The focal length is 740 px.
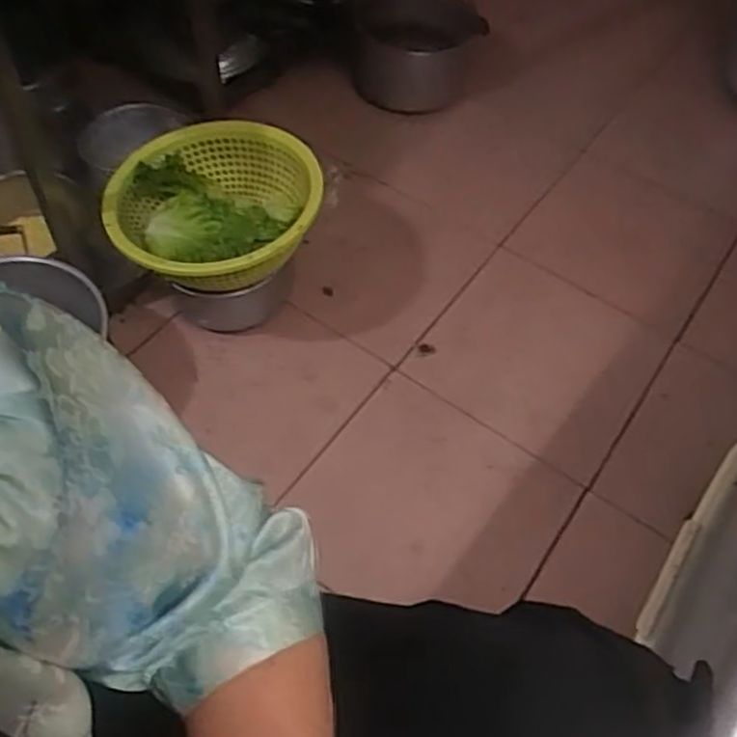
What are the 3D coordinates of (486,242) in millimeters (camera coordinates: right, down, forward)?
(253, -270, 1576)

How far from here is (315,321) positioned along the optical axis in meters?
1.41

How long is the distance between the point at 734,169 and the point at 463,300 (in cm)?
82.4

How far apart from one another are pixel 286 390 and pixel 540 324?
1.603 feet

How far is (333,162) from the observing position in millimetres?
1612

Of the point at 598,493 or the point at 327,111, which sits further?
the point at 327,111

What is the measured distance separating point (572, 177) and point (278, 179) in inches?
27.32

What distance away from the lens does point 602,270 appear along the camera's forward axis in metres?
1.49

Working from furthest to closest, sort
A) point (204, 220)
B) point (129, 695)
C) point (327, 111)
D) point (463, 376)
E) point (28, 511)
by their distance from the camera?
point (327, 111) > point (463, 376) > point (204, 220) > point (129, 695) > point (28, 511)

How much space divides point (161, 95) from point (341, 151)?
55.2cm

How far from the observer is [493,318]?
4.523 ft

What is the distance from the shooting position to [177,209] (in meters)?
1.25

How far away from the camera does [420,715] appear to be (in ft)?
1.27

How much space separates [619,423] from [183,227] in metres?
0.82

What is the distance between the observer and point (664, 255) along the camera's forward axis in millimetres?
1564

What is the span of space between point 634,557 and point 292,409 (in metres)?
0.61

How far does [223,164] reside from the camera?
135.1cm

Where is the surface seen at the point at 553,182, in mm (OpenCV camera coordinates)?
(413, -415, 1645)

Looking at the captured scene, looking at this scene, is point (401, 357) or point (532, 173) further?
point (532, 173)

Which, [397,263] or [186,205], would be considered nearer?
[186,205]

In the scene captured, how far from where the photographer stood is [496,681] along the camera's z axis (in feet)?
1.23

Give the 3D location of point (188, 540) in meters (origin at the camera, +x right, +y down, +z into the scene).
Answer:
(-0.072, 0.069, 0.295)

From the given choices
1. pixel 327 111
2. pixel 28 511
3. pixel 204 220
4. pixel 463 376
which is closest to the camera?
pixel 28 511
